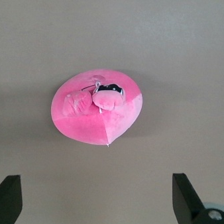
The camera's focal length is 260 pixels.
Operator: How far is it from the fingertips to the toy at pixel <97, 106>? Give it in inches. Return JSON.
Robot: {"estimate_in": 11.3}
